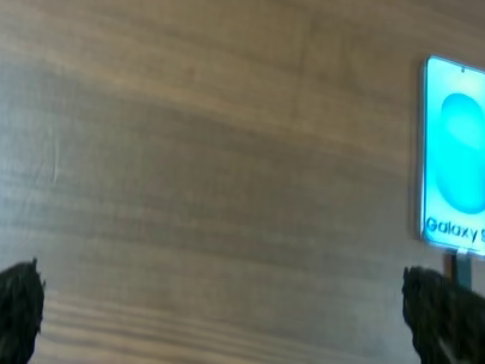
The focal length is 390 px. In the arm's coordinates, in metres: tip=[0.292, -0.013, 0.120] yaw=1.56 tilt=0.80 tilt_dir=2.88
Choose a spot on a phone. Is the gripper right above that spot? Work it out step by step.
Phone: pixel (462, 201)
Spot straight below the gripper: (169, 279)
Error right in the image: about 0.207 m
Error up in the image: about 0.053 m
Image right, in the arm's axes = (cos(yaw), sin(yaw)) = (cos(1.56), sin(1.56)) = (0.011, 1.000)
Image up, in the arm's axes = (-sin(yaw), cos(yaw)) = (-1.000, 0.011)
Move = error right * image right + error up * image up = 0.207 * (0.011, 1.000) + 0.053 * (-1.000, 0.011) = (-0.051, 0.208) m
Goal = tip + move = (0.292, -0.013) + (-0.051, 0.208) = (0.241, 0.195) m
Distance to move = sqrt((-0.051)^2 + 0.208^2) = 0.214 m
Lined up (within 0.02 m)? 0.214 >= 0.02, so no
